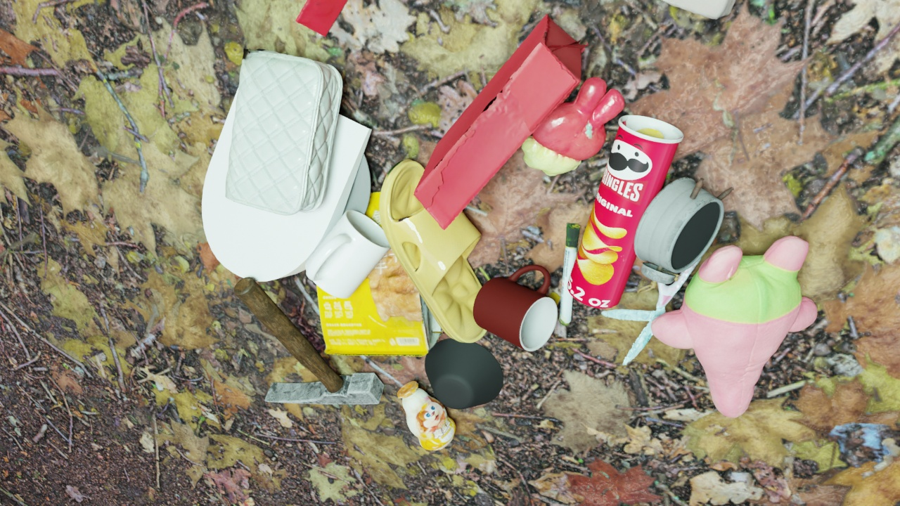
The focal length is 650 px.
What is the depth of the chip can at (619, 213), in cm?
74.7
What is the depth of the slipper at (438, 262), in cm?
82.5
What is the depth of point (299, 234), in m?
0.854
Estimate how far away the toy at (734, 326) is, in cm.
74.3
